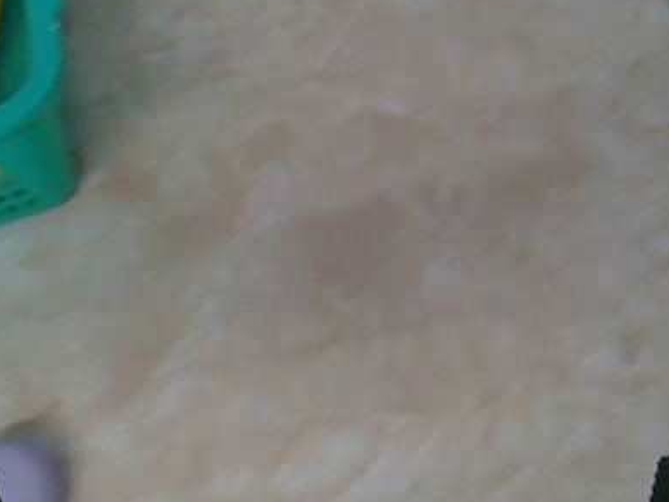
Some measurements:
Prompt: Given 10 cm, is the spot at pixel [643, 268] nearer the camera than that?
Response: No

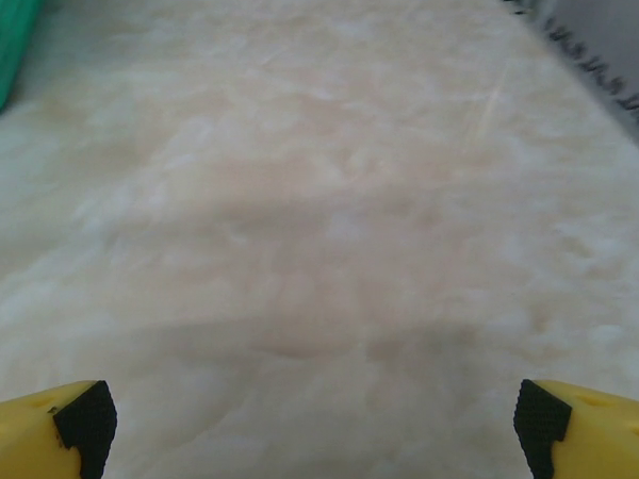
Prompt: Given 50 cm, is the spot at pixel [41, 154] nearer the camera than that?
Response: Yes

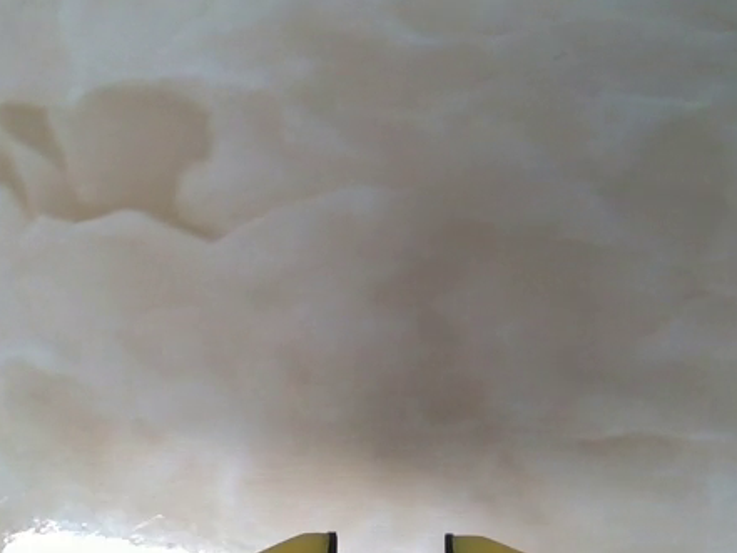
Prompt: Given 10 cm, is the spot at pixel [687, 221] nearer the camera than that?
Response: No

